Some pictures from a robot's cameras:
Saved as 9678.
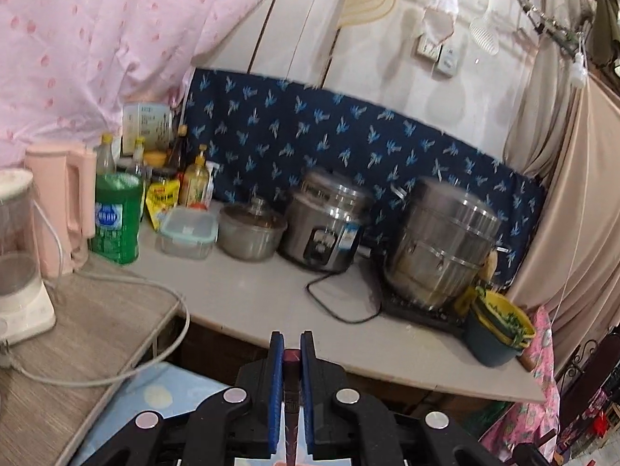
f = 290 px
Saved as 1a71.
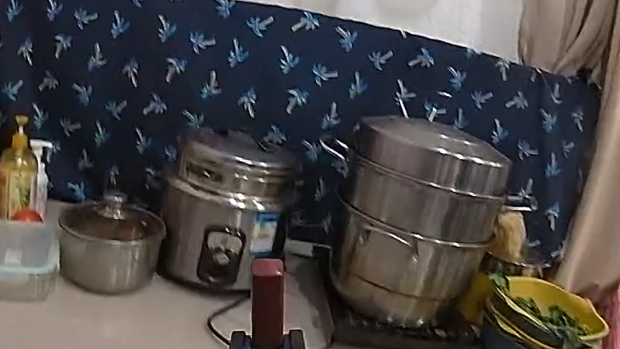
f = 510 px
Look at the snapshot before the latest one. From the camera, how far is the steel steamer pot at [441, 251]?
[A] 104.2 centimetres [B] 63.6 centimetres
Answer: [B]
